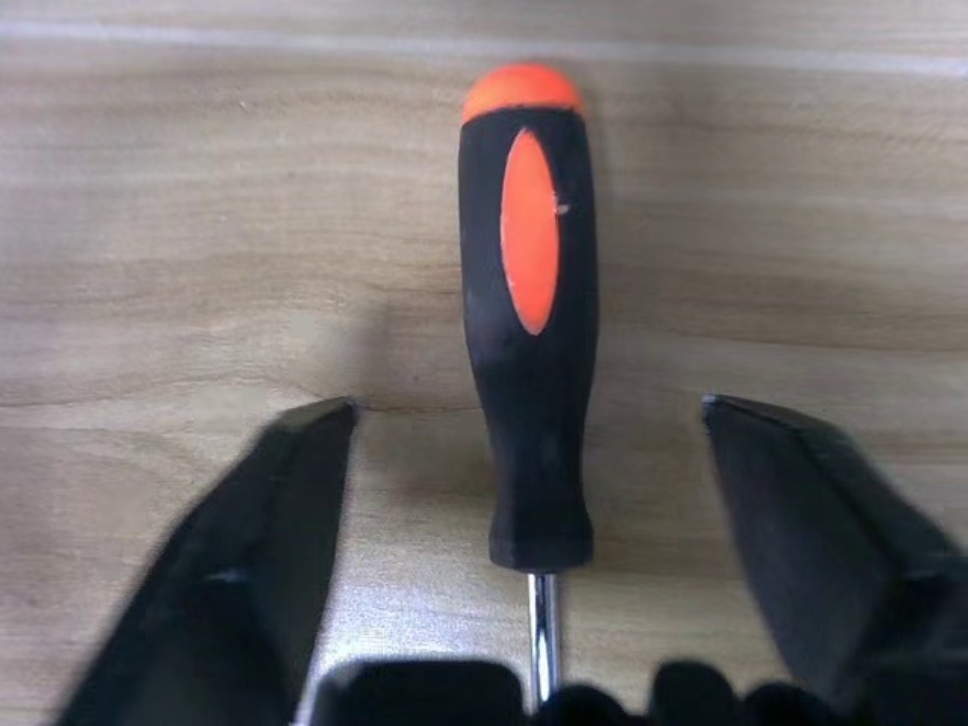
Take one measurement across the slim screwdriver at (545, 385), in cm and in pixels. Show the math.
Actual size ~ 2.1 cm
Edge pixels: (478, 388), (591, 384)
Size in the image = sqrt((591 - 478)**2 + (388 - 384)**2) = 113 px
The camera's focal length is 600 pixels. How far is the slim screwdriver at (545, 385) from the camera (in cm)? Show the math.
Depth = focal length * actual size / size in the image = 600 * 2.1 / 113 = 11.2 cm
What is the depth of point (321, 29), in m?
0.133
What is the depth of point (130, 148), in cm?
13.1
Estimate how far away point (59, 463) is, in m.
0.125
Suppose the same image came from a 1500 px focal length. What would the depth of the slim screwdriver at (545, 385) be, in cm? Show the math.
Depth = focal length * actual size / size in the image = 1500 * 2.1 / 113 = 27.9 cm
